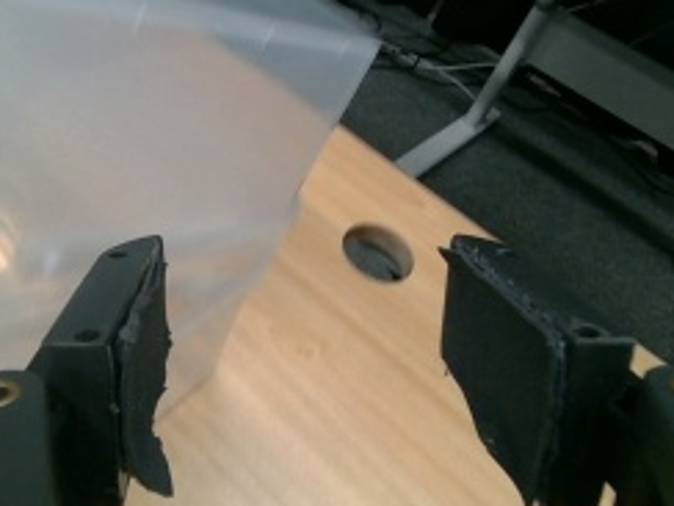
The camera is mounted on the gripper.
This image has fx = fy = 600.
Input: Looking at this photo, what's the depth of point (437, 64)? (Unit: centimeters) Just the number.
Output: 196
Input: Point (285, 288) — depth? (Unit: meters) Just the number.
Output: 0.36
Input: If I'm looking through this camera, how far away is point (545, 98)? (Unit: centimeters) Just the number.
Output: 201
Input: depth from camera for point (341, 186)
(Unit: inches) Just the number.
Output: 17
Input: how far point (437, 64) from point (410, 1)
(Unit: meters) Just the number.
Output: 0.33
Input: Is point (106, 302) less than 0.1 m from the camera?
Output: yes
